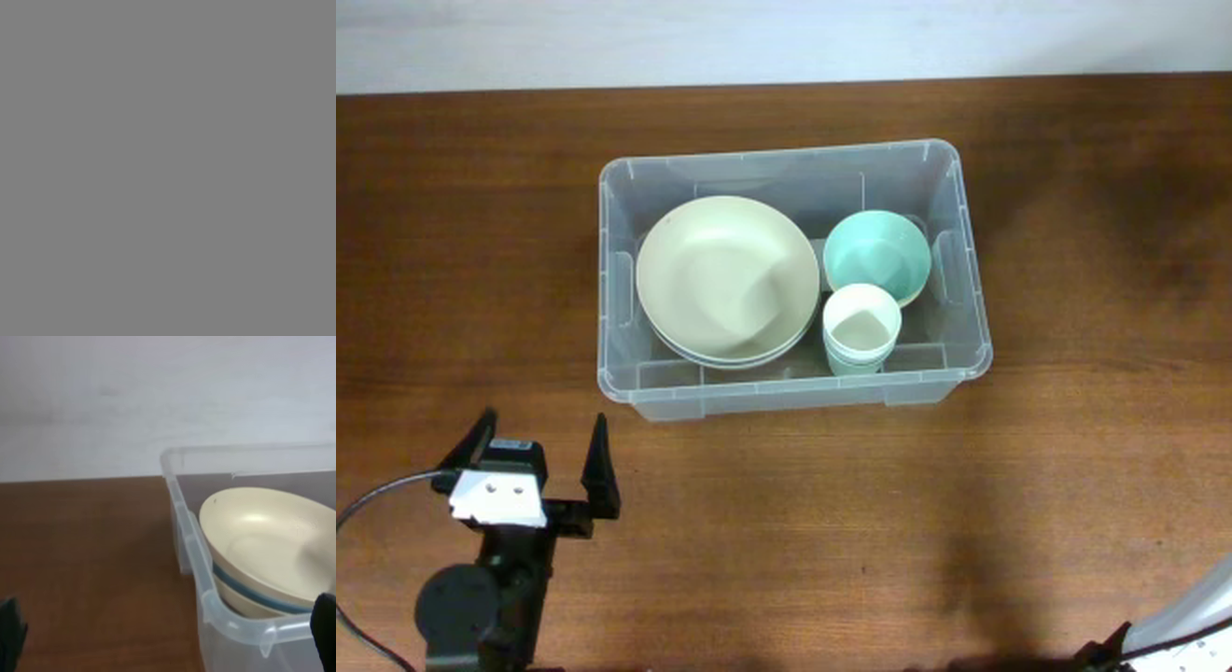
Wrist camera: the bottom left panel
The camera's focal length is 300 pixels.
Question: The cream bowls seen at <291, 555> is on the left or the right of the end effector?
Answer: right

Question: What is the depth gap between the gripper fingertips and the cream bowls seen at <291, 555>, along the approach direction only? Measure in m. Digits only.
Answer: 0.240

